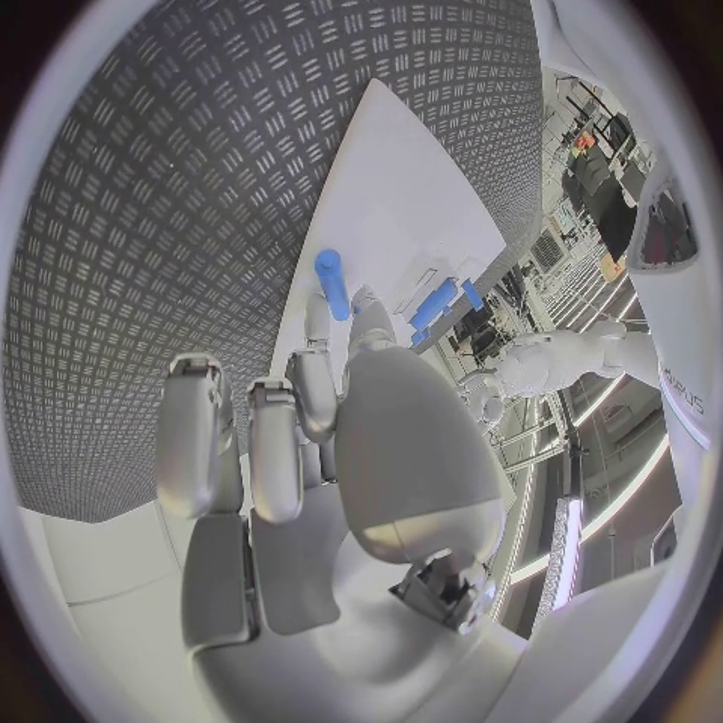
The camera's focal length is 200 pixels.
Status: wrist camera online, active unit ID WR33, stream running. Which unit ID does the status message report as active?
The active unit ID is WR33.
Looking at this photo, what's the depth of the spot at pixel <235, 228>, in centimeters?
About 6.9cm.
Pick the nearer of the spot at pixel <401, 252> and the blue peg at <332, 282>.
The blue peg at <332, 282>.
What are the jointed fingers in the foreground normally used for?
Gripping and handling objects
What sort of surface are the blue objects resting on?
They are resting on a flat white surface.
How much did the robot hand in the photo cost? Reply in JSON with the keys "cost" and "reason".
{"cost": null, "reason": "The price can't be told from the photo."}
